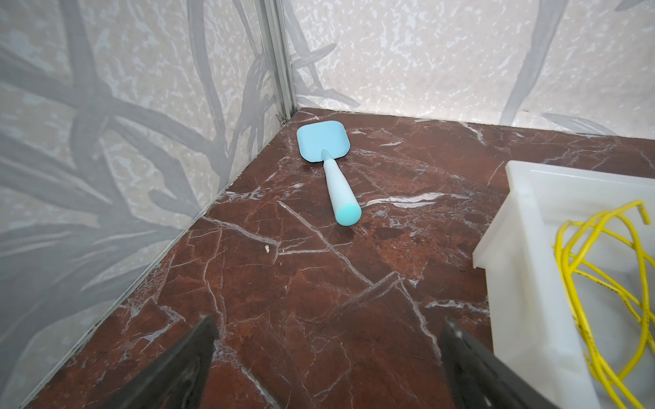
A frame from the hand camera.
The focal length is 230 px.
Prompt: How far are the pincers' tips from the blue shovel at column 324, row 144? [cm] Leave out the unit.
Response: 26.3

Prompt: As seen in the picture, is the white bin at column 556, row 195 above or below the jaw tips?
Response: above

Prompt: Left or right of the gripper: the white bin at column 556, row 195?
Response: right

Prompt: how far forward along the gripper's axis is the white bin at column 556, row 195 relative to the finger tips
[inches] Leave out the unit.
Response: 3.2

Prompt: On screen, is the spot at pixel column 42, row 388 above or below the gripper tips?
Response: below

